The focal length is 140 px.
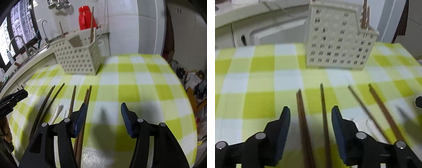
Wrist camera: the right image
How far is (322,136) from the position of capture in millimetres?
198

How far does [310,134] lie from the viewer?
0.198 m

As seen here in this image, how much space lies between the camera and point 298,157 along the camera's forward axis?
17.0 cm

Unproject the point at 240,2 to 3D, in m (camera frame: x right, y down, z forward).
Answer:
(-0.260, -0.270, 0.339)

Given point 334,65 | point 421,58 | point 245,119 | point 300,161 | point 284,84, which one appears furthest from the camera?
point 421,58

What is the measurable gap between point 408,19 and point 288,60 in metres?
2.222

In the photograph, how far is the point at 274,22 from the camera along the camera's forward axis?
0.488 meters

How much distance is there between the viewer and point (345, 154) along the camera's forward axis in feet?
0.237

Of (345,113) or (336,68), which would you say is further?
(336,68)

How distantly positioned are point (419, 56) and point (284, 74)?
90.99 inches

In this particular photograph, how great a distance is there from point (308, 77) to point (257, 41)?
33.0cm

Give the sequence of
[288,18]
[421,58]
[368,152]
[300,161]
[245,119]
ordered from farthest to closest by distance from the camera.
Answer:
[421,58] > [288,18] > [245,119] > [300,161] > [368,152]

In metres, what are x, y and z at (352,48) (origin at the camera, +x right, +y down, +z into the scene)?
(0.073, -0.076, 0.278)

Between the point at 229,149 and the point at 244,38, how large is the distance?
0.464 m

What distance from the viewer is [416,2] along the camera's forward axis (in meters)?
1.379

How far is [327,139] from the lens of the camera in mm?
195

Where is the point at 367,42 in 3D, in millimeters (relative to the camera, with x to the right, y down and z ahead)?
(104, -86, 265)

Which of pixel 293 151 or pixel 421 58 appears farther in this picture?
pixel 421 58

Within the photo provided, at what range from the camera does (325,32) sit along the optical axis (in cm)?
24.4

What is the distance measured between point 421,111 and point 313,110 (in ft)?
0.862

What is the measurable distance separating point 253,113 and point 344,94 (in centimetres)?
17.2

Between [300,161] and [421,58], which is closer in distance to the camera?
[300,161]

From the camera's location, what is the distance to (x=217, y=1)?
0.370 meters
